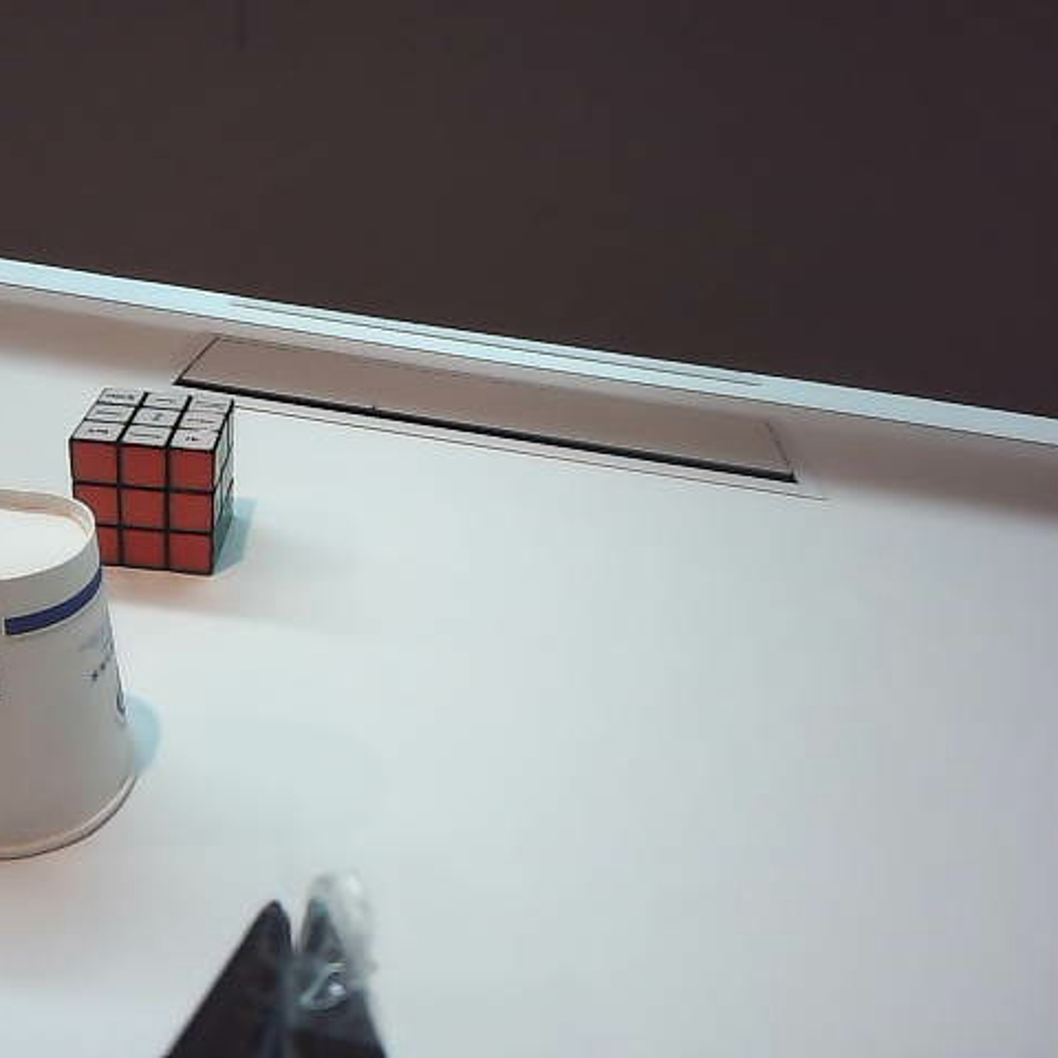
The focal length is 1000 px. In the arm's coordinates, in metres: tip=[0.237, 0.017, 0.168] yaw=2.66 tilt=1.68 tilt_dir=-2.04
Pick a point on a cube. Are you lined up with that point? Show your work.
Cube: pixel (153, 479)
Spot straight below the gripper: below the image
Offset right in the image ~ -0.086 m
Offset up in the image ~ 0.298 m
Image right, in the arm's axes = (cos(yaw), sin(yaw)) = (cos(2.66), sin(2.66)) = (-0.886, 0.463)
Image up, in the arm's axes = (-sin(yaw), cos(yaw)) = (-0.463, -0.886)
Move = offset right * image right + offset up * image up = -0.086 * (-0.886, 0.463) + 0.298 * (-0.463, -0.886) = (-0.062, -0.304) m
New position = tip + move = (0.237, 0.017) + (-0.062, -0.304) = (0.175, -0.287) m
Distance to move = sqrt((-0.062)**2 + (-0.304)**2) = 0.310 m
Lined up (within 0.02 m)? 0.310 >= 0.02, so no
